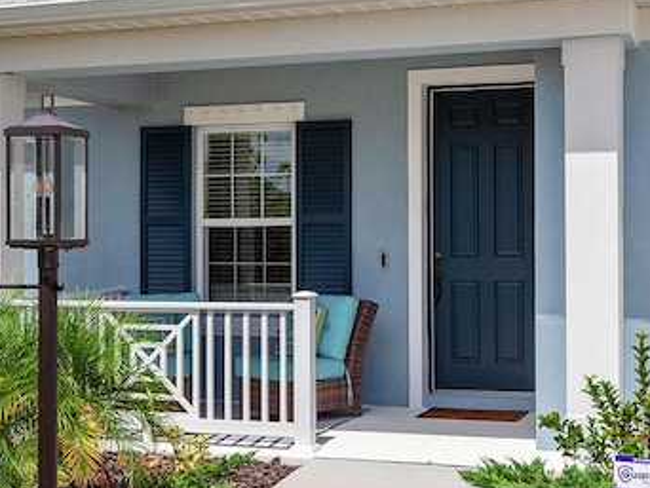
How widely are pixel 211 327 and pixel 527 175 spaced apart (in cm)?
282

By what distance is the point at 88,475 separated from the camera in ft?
16.1

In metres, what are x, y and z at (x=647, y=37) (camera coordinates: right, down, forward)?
(1.99, -1.28, 6.58)

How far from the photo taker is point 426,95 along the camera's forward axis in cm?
853

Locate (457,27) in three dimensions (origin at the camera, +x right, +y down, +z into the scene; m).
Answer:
(0.80, -1.32, 6.47)

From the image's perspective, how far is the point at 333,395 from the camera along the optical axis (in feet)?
25.7

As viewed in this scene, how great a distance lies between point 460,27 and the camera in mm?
6462

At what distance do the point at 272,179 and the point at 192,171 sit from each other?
27.1 inches

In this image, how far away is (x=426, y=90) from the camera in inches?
335

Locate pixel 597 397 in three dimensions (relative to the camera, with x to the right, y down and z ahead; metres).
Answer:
(1.41, 0.80, 5.56)

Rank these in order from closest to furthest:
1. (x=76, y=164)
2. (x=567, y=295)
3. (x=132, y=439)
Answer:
1. (x=76, y=164)
2. (x=132, y=439)
3. (x=567, y=295)

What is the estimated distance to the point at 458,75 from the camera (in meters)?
8.30

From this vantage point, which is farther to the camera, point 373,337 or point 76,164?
point 373,337

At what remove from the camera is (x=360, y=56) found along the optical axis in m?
6.84

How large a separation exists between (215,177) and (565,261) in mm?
3608

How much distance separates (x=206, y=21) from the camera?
6.93 meters

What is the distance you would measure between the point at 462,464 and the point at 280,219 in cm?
307

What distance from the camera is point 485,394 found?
27.7ft

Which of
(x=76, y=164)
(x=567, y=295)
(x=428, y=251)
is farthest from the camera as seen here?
(x=428, y=251)

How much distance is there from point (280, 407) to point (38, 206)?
327 centimetres

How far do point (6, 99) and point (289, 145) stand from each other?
2.37 meters

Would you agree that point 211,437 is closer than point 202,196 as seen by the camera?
Yes

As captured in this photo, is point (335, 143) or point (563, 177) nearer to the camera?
point (563, 177)
